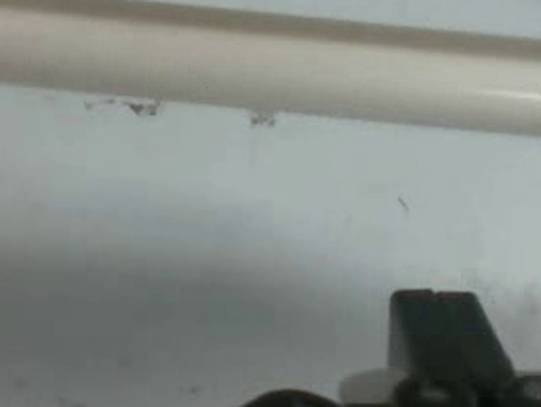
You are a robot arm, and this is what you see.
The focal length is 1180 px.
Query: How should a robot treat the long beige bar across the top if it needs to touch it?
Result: Touch it gently and don't pull on it, since it may be fixed in place.
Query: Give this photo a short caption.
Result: Beige bar against a scuffed pale surface
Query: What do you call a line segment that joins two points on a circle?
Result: A line segment joining two points on a circle is called a chord.
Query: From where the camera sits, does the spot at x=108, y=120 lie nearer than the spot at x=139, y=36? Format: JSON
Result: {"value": false}
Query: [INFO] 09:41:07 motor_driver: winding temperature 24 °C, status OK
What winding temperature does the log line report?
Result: 24 °C
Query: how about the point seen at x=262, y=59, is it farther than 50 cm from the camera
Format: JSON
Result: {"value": false}
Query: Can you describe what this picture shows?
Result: A blurry close view of a pale, marked surface with a long beige bar across the top and dark parts, probably the gripper's, at the lower right.
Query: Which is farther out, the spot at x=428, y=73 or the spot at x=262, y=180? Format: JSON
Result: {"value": "spot at x=262, y=180"}
